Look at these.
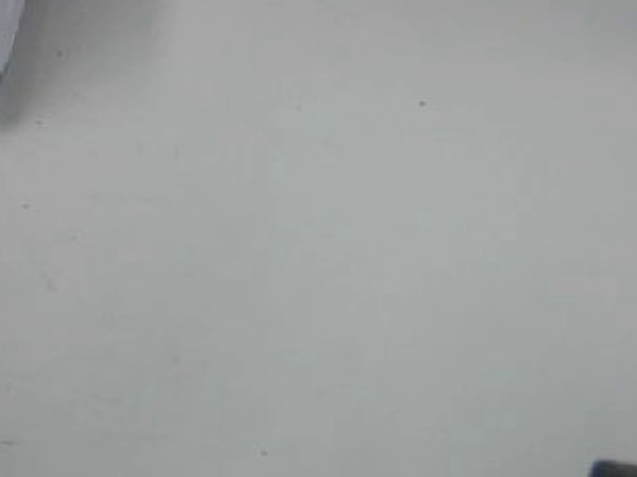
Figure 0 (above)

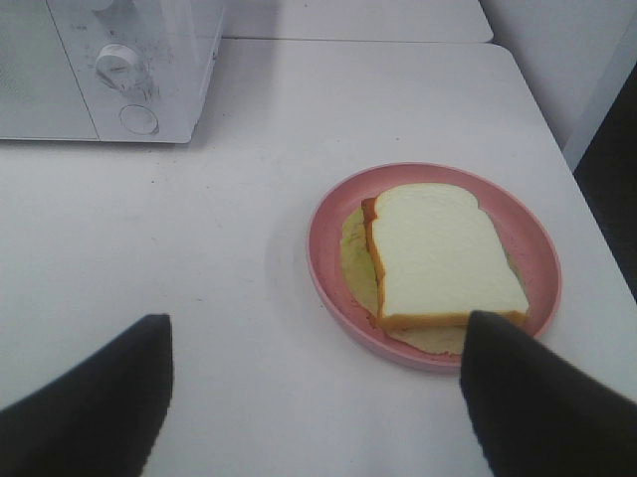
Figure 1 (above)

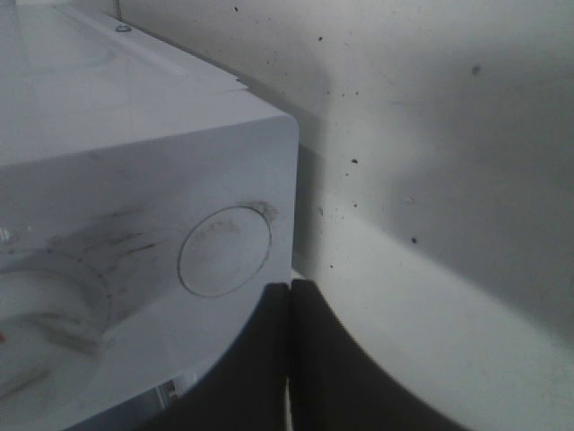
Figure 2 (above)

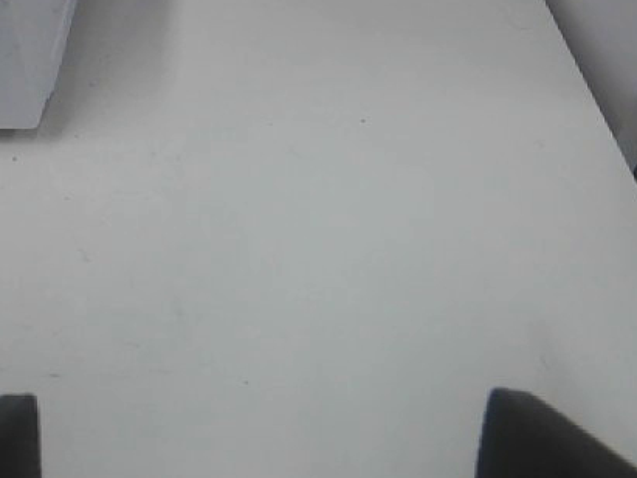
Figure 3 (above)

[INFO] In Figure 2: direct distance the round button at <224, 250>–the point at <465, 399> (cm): 8.8
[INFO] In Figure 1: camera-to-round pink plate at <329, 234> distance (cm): 45.1
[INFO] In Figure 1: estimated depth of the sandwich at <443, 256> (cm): 38.8
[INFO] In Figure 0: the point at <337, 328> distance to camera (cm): 44.6
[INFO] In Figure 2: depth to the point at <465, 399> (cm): 13.8
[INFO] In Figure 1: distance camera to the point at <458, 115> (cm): 58.8
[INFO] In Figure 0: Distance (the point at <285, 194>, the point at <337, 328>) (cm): 8.7
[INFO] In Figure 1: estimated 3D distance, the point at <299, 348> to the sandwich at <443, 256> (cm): 13.3
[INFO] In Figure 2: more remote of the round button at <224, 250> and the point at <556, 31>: round button at <224, 250>
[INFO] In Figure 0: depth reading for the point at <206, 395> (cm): 41.9
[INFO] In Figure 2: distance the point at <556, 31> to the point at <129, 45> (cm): 19.6
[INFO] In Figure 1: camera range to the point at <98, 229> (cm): 46.1
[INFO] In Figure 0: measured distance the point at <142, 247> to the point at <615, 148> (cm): 24.7
